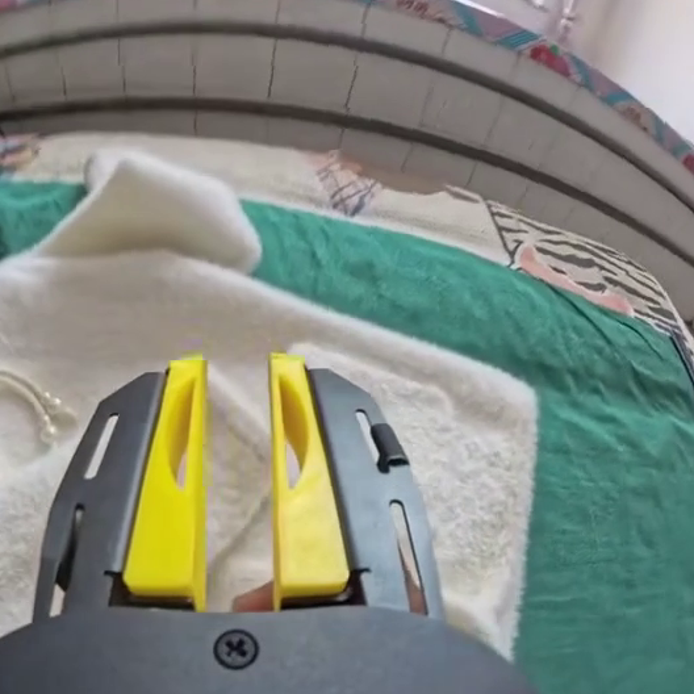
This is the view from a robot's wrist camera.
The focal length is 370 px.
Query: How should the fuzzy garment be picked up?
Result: Pinch a raised fold of the fabric gently and lift slowly so it doesn't snag or stretch.
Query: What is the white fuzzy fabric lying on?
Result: A green cloth
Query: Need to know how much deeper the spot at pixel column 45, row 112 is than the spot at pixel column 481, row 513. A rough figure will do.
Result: Approx. 56 cm
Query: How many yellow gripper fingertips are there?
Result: Two
